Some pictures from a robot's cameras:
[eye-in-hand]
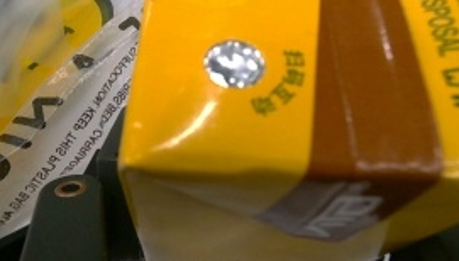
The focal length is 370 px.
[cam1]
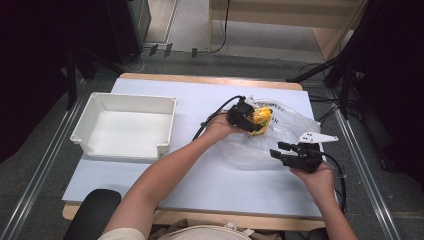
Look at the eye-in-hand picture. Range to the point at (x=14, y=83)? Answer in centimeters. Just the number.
12.0
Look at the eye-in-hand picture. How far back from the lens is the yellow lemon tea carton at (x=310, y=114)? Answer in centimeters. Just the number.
4.7
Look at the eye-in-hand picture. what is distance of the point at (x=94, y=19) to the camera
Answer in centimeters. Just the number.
15.4
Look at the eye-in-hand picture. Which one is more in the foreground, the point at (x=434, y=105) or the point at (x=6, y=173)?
point at (x=434, y=105)
